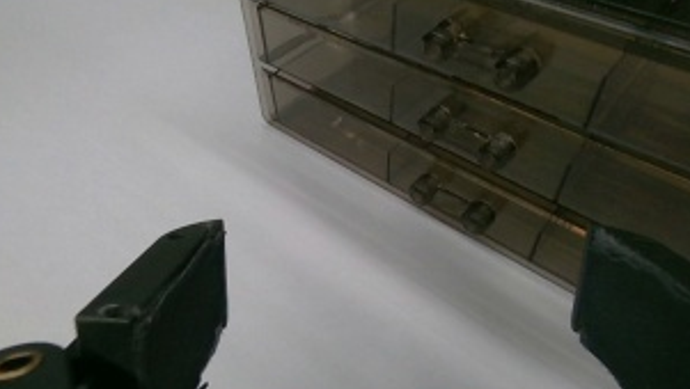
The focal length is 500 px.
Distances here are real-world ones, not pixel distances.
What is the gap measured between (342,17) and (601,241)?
138mm

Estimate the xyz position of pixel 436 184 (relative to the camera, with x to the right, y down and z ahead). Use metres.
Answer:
(0.038, -0.004, 0.207)

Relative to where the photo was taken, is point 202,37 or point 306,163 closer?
point 306,163

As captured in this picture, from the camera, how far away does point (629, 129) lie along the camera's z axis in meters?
0.144

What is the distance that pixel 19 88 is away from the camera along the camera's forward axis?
30.7cm

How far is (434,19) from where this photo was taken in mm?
167

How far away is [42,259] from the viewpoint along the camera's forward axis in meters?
0.216

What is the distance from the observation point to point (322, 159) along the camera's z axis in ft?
0.820

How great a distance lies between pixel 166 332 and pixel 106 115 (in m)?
0.248

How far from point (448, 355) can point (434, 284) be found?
3.0 centimetres

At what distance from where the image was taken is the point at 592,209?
16.7cm

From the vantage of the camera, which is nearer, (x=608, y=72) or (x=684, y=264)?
(x=684, y=264)

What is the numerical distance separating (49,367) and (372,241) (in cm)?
16.1

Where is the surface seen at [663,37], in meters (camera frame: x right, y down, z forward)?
(0.081, -0.040, 0.127)

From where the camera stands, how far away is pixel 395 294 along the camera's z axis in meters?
0.196

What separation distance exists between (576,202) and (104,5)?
1.169ft

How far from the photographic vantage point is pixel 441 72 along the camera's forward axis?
6.91 inches

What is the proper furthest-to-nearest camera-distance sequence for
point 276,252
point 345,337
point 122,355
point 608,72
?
point 276,252
point 345,337
point 608,72
point 122,355

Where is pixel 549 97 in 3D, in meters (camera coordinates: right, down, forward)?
(0.063, -0.030, 0.154)

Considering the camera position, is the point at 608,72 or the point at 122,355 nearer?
the point at 122,355

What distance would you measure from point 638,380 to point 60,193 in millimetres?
251

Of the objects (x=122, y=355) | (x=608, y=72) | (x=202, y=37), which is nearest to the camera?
(x=122, y=355)

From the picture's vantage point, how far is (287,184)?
0.786 feet
